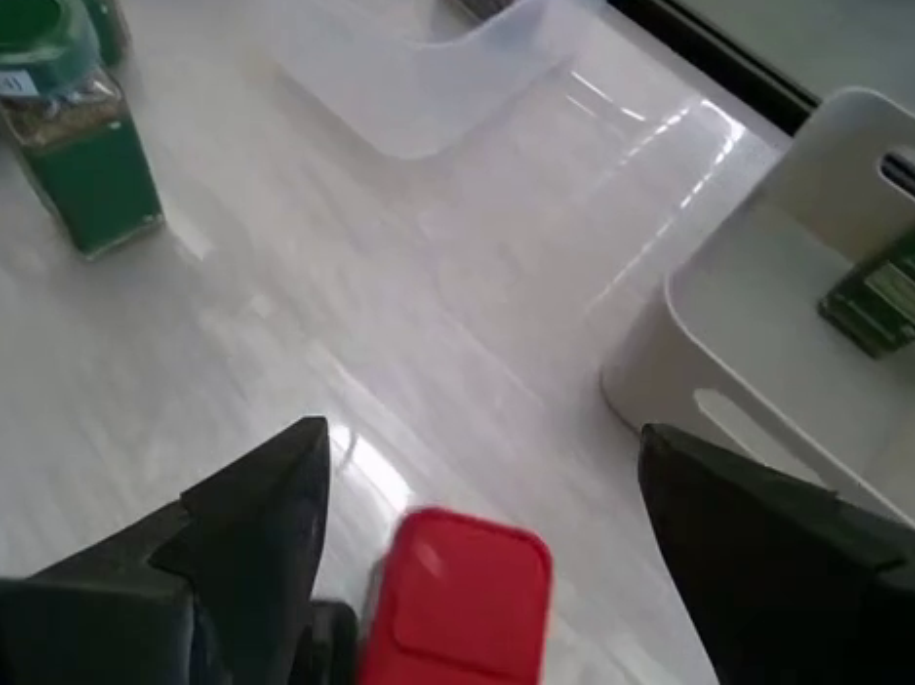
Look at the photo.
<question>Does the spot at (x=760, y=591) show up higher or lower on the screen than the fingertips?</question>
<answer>lower</answer>
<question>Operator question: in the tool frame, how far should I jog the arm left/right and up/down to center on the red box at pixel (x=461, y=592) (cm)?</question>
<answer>left by 0.1 centimetres; down by 6.7 centimetres</answer>
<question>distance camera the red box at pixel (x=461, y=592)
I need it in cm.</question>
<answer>16.8 centimetres</answer>
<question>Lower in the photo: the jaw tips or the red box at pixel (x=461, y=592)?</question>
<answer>the red box at pixel (x=461, y=592)</answer>
